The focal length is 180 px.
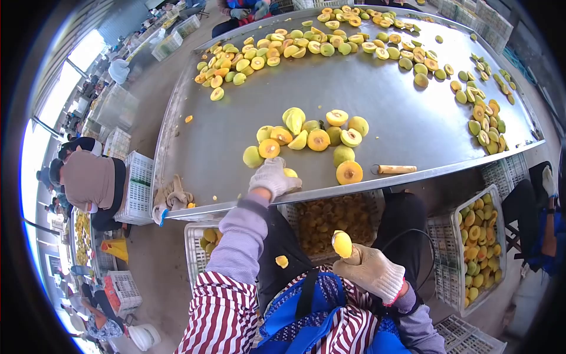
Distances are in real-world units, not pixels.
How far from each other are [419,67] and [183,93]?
115.2cm

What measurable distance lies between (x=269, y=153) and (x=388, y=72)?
21.67 inches

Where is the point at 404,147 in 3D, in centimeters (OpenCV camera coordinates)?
(31.6, -9.2, 46.7)

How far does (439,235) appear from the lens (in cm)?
62.1

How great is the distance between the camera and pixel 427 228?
2.394 ft

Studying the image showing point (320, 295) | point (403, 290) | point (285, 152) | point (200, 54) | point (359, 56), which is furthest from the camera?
point (200, 54)

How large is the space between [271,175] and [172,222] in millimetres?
990

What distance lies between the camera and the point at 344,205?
79.9 cm

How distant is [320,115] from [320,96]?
0.085m

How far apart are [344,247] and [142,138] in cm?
211.0

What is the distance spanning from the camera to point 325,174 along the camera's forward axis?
520 mm

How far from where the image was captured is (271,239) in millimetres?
443

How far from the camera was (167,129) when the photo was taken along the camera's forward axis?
675mm

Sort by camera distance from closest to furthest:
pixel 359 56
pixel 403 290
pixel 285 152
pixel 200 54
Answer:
pixel 403 290 → pixel 285 152 → pixel 359 56 → pixel 200 54

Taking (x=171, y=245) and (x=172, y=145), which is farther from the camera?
(x=171, y=245)

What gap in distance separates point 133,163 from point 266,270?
1303mm

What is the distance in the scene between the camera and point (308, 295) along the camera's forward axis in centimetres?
33.8

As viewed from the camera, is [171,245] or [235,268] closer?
[235,268]

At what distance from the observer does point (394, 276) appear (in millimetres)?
222

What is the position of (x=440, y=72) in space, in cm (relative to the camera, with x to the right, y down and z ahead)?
(60.2, -44.7, 48.1)

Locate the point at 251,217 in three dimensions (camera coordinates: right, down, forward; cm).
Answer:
(-8.7, 7.3, 32.7)

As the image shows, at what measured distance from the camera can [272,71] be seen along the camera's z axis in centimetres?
66.1
